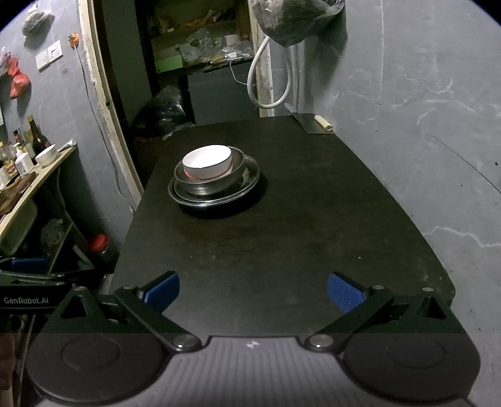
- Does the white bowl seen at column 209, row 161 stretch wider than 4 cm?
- Yes.
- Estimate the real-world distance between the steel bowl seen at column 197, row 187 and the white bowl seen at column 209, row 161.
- Around 4.7 cm.
